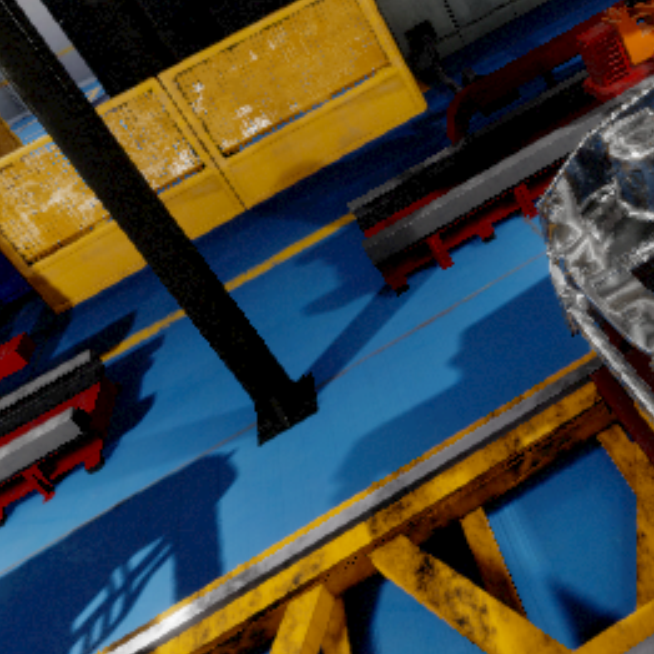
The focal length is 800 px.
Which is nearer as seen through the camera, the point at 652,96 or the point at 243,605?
the point at 652,96

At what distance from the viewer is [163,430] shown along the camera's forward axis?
5.48 metres

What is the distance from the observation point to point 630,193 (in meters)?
2.97

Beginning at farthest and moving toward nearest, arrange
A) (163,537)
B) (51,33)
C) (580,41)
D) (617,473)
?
(51,33) > (580,41) > (163,537) > (617,473)

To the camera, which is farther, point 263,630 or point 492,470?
point 263,630

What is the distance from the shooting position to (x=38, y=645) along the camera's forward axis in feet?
14.8

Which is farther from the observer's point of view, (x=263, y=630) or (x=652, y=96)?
(x=263, y=630)

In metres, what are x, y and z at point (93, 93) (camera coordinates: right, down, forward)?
(-5.69, -5.93, 20.70)

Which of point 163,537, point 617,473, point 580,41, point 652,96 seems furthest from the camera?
point 580,41

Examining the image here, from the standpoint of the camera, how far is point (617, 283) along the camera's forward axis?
2512mm

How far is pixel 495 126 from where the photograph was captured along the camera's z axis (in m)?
5.47

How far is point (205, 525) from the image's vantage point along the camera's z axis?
449 centimetres

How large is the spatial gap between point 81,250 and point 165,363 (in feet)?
7.70

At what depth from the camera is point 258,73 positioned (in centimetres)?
737

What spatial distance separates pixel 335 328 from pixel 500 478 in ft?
7.04

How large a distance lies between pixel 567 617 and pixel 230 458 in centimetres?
236

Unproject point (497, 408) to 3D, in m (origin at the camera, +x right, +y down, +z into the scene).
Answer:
(0.83, 0.37, 3.88)

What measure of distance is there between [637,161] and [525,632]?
1674 mm

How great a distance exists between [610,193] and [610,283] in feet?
2.61

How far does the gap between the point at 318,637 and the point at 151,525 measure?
164cm

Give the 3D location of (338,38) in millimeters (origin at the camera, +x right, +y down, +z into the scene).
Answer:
(98, -2704, 7264)

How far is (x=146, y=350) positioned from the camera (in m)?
6.58

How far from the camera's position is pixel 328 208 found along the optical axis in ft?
22.8
